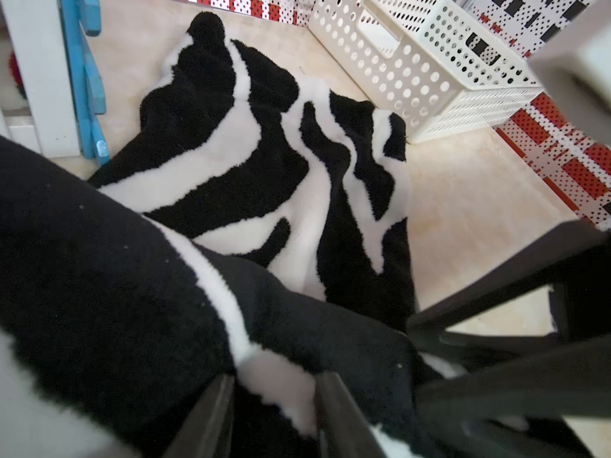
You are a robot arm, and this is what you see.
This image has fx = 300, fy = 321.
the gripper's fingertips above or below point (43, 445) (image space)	above
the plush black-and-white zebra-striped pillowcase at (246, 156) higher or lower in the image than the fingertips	higher
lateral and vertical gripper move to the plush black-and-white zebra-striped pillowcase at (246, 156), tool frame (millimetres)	left 19, then up 29
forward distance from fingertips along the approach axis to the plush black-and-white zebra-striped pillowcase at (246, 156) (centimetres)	16.3
